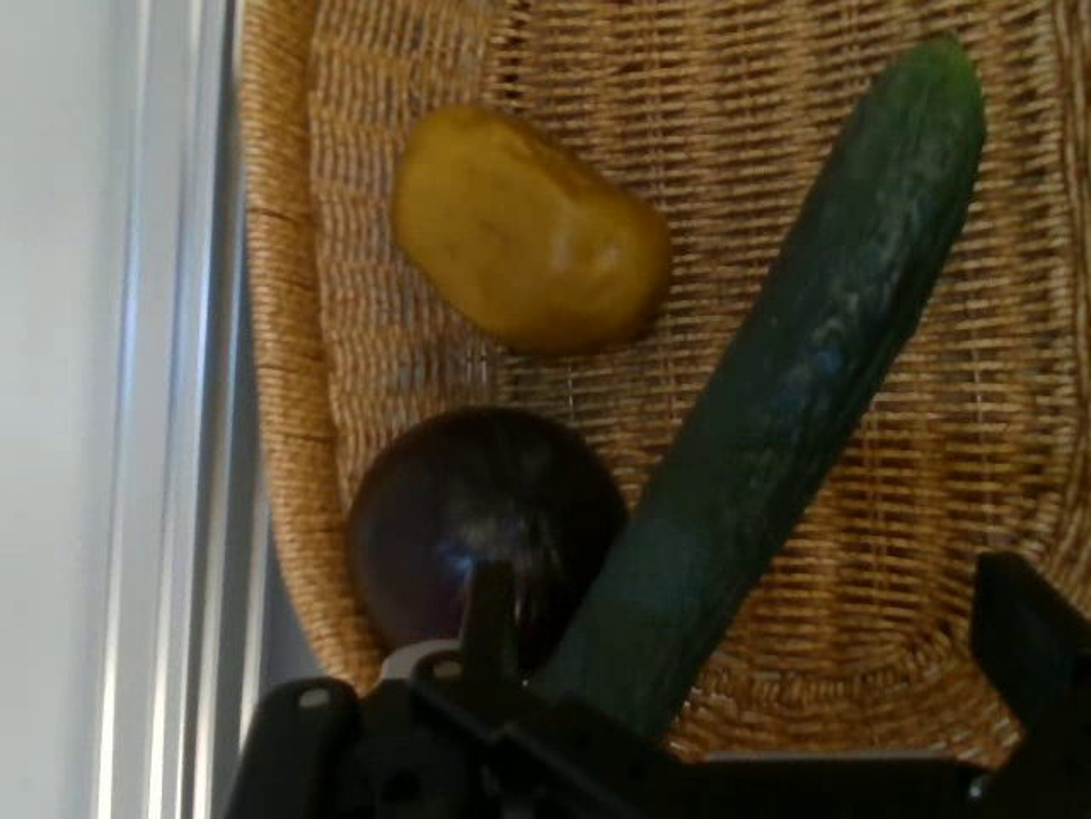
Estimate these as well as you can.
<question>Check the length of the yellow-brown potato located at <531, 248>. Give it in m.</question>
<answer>0.088 meters</answer>
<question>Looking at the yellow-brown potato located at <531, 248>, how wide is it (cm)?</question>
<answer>5.7 centimeters</answer>
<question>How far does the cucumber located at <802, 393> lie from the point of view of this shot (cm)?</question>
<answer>25.0 centimeters</answer>
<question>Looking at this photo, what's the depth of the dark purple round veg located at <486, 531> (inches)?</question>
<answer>10.7 inches</answer>
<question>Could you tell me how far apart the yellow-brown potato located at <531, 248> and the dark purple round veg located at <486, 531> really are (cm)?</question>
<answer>8.2 centimeters</answer>
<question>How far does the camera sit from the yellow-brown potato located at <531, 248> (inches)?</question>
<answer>11.5 inches</answer>
